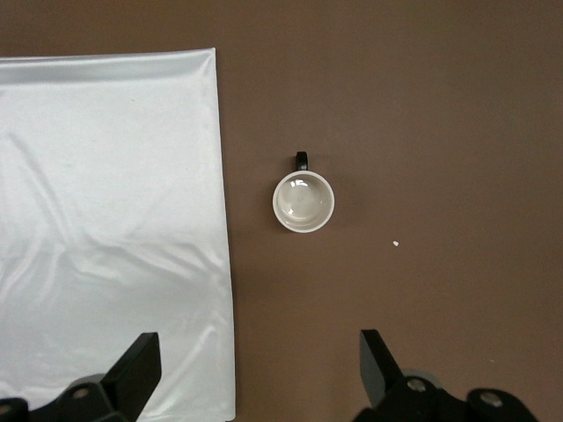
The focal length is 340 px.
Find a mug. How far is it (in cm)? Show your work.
Pixel: (303, 200)
Edges: (275, 215), (324, 178)
Size in pixels = sqrt((324 - 275)^2 + (215 - 178)^2) = 61 px
Real size ≈ 10.3 cm
Distance from the camera = focal length * real size / size in pixels = 340 * 10.3 / 61 = 57.4 cm
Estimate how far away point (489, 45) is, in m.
0.572
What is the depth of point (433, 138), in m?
0.589
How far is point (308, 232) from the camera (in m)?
0.609
